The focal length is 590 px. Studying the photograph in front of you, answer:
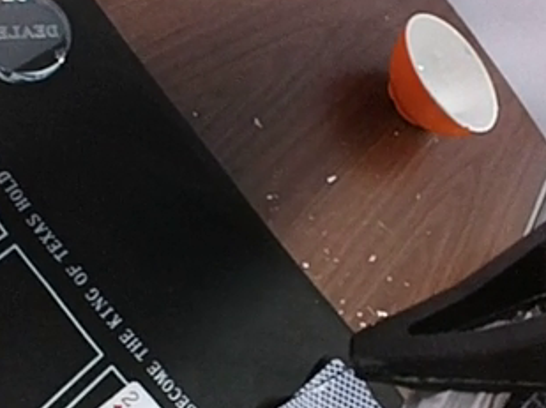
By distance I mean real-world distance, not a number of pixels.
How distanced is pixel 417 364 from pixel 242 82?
316 millimetres

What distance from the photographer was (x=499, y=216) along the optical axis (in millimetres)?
552

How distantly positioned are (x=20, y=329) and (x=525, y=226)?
0.494 meters

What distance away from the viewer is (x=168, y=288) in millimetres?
317

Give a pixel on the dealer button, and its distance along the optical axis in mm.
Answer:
[20,36], 313 mm

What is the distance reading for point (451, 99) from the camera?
0.524 metres

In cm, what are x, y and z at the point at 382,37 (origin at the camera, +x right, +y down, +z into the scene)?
(10.2, -16.0, 54.9)

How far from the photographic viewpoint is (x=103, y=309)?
0.956ft

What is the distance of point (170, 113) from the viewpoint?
0.362 metres

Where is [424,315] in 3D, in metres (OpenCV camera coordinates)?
(0.038, 0.028, 0.146)

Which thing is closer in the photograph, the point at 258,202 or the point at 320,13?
the point at 258,202

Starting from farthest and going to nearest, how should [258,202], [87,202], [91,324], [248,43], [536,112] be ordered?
1. [536,112]
2. [248,43]
3. [258,202]
4. [87,202]
5. [91,324]

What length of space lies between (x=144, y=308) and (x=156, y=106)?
125mm

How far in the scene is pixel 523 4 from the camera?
2.189ft

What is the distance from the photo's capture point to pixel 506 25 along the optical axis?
69.4 cm

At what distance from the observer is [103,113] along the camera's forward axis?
0.335 meters

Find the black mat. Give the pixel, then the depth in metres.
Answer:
(159, 249), 0.323 metres

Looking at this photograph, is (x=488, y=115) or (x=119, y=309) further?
(x=488, y=115)

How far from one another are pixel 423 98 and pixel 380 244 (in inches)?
4.93
